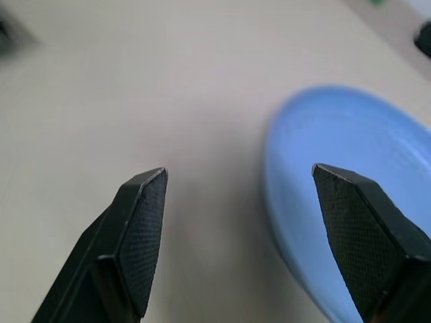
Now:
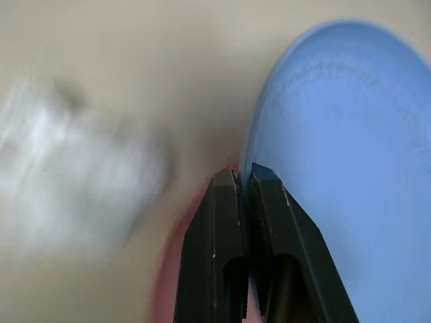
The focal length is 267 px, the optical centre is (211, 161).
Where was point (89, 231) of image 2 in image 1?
out of view
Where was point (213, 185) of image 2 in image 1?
on the gripper
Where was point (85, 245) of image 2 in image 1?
out of view
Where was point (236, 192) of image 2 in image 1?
on the gripper
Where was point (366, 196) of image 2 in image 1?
out of view
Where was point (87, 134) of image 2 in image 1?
out of view
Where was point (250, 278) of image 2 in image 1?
on the gripper
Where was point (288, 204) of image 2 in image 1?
on the gripper
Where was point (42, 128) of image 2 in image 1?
out of view
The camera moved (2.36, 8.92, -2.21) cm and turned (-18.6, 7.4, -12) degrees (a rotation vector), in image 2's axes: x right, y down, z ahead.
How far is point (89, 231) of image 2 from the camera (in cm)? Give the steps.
Same point in image 1: out of view, so can't triangulate
Estimated depth ~ 13.4 cm
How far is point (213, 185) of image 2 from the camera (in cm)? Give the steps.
Same point in image 1: it moves with the camera, so can't triangulate
Estimated depth ~ 7.6 cm
